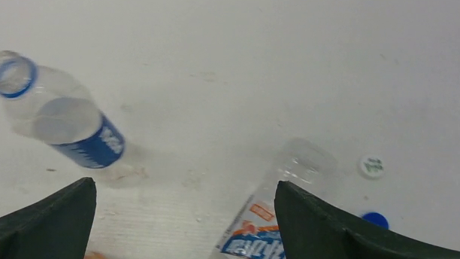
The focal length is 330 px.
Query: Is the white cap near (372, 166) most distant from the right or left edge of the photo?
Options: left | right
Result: left
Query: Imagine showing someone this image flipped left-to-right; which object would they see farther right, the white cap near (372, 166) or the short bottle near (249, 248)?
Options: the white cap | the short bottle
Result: the short bottle
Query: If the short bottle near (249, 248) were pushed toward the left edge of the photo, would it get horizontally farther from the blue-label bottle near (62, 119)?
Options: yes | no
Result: no
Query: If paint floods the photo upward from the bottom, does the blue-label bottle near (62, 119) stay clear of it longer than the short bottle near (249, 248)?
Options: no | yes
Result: yes
